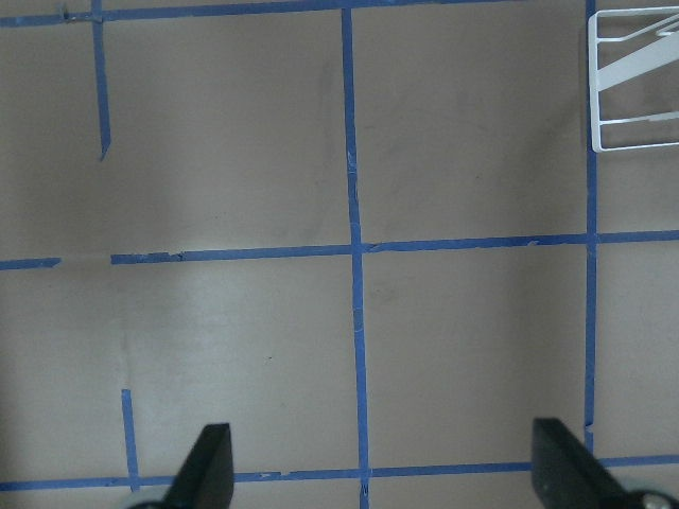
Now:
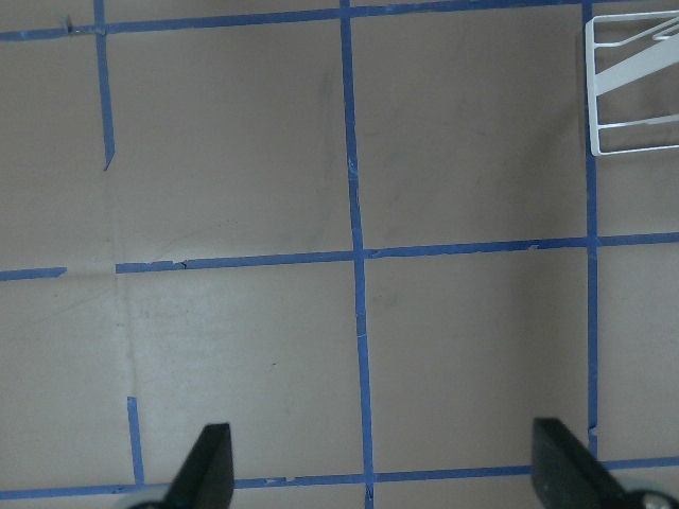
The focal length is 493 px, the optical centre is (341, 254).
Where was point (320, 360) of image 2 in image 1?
[317, 354]
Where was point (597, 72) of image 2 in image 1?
[600, 67]
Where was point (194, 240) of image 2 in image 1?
[191, 231]
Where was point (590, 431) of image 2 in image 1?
[586, 428]
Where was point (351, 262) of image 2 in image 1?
[349, 256]
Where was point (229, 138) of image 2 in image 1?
[227, 129]
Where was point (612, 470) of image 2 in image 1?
[611, 469]
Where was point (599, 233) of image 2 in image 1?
[599, 230]
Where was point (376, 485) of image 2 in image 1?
[371, 480]
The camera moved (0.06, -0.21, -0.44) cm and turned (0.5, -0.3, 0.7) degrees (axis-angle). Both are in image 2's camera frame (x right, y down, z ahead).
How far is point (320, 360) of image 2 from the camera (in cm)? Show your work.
In image 1: (317, 354)
Lens distortion: small
With the camera's turn undone = (317, 354) rotated by (-0.5, 0.3, -0.7) degrees = (321, 359)
Parallax in x = 321 - 320 = 1 px, too small to triangulate
Depth by eye ≈ 51.6 cm
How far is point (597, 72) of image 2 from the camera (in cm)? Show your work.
In image 1: (600, 67)
Lens distortion: small
With the camera's turn undone = (600, 67) rotated by (-0.5, 0.3, -0.7) degrees = (600, 68)
Parallax in y = 68 - 72 = -4 px, too small to triangulate
Depth by eye ≈ 48.3 cm
